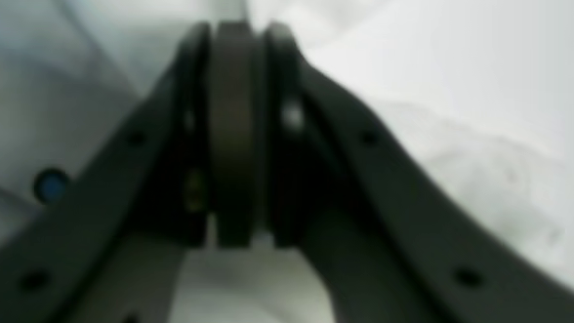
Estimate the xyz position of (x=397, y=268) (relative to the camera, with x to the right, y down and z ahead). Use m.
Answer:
(0.013, 0.012, 0.066)

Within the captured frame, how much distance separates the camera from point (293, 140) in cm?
9.2

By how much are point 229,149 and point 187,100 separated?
0.012 metres

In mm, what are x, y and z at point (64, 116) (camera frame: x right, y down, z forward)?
(-59, -12, 139)

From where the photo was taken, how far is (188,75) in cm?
9.6

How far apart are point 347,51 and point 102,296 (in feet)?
0.386

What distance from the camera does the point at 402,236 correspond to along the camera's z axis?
0.067 m

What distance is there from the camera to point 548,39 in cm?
17.1

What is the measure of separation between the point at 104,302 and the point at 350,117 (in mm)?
48

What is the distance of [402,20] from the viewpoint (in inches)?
6.35

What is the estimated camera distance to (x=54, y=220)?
0.068 m

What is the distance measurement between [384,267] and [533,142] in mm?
138

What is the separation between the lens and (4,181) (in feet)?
0.473

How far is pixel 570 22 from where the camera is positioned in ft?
0.557

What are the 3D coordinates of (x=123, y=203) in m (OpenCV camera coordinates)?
(-0.022, 0.005, 0.071)

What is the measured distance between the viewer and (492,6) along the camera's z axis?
16.4 centimetres

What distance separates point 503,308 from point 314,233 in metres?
0.043
